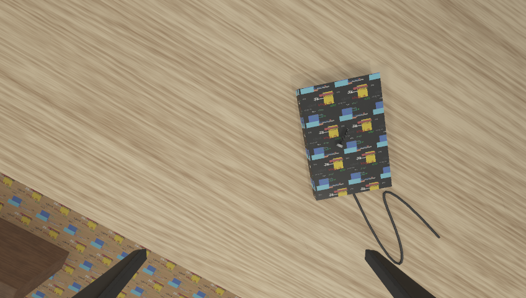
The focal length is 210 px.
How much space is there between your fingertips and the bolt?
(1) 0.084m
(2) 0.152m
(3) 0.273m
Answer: 3
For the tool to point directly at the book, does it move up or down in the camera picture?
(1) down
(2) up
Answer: 2
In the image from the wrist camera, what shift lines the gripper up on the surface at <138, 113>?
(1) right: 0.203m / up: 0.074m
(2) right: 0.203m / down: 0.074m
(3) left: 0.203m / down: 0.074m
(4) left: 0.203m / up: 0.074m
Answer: 4
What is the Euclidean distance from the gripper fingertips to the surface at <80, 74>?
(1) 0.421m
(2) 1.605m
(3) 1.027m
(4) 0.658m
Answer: 1
